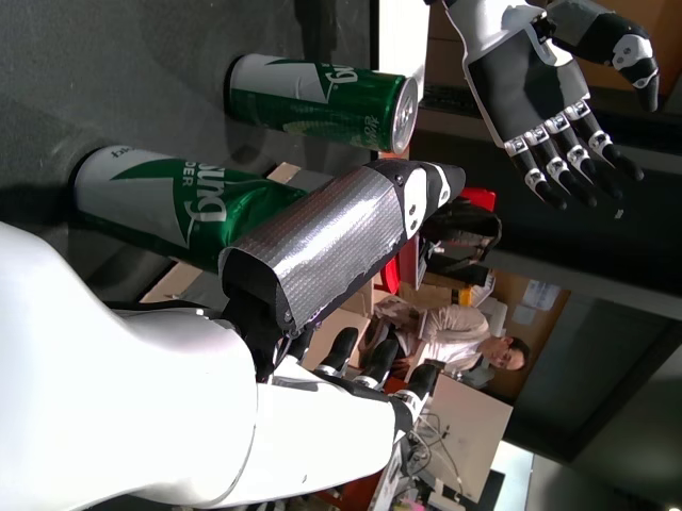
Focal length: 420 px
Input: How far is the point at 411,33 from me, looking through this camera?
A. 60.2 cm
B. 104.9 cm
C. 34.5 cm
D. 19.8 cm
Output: A
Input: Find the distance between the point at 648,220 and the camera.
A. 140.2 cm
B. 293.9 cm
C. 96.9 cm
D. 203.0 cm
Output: B
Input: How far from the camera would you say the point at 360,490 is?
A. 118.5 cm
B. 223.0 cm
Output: A
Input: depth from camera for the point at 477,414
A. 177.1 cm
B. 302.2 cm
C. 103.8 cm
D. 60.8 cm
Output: A
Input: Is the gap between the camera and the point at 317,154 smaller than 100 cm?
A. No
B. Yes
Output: B
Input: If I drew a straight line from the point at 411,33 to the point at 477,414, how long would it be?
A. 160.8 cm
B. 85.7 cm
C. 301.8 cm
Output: A
